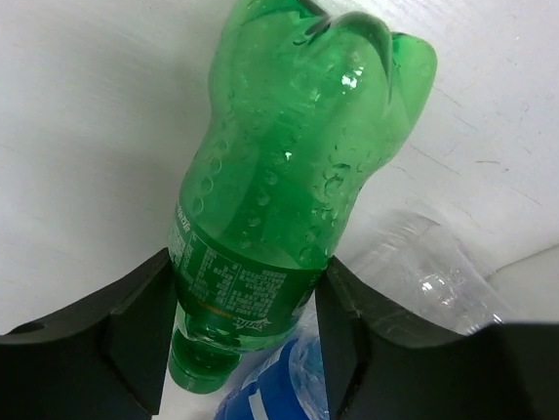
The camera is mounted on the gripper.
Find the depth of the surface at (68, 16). 13cm
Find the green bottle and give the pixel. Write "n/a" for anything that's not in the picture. (299, 174)
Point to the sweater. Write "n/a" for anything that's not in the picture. n/a
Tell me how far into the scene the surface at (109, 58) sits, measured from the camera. 13cm
